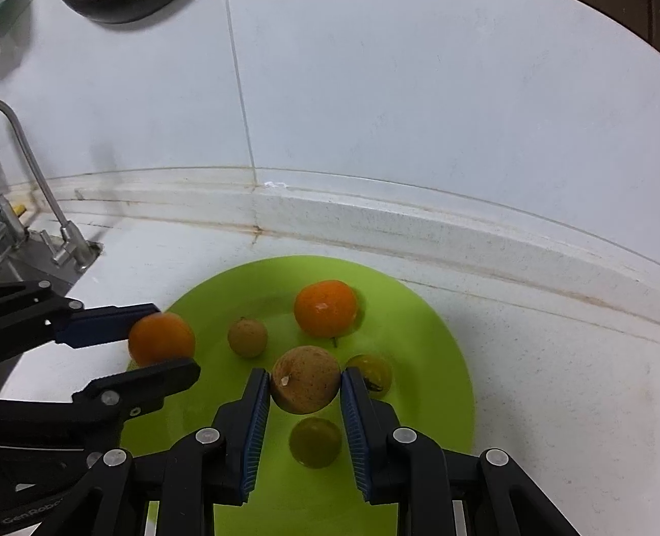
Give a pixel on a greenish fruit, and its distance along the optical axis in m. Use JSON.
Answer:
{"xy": [315, 441], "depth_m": 0.138}

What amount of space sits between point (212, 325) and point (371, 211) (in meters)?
0.152

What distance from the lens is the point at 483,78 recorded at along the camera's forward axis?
165mm

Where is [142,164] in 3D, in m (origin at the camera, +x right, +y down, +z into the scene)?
(-0.208, -0.122, 0.297)

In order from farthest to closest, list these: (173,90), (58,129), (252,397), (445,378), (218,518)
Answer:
(58,129), (173,90), (445,378), (218,518), (252,397)

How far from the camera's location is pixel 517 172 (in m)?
0.202

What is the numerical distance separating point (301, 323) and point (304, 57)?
188mm

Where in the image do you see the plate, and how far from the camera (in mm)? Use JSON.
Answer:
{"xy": [300, 527], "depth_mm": 117}

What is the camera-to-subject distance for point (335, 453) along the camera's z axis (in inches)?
5.46

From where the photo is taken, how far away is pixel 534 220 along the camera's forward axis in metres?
0.221

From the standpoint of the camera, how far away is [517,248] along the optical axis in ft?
0.754

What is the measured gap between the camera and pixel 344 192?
0.261 m

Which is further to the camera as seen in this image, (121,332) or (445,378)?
(445,378)

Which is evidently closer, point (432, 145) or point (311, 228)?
point (432, 145)

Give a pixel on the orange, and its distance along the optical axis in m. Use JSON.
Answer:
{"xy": [160, 339], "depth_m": 0.131}

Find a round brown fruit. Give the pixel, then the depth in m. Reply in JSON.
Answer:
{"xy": [305, 375], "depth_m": 0.108}

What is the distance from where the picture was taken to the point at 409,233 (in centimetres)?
25.6

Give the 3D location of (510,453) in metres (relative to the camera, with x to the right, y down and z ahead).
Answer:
(0.116, 0.111, 0.147)

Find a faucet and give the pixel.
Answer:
(38,170)

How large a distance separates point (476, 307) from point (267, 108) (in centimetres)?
22.9

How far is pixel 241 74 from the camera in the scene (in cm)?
20.7

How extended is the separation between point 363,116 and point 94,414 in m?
0.237
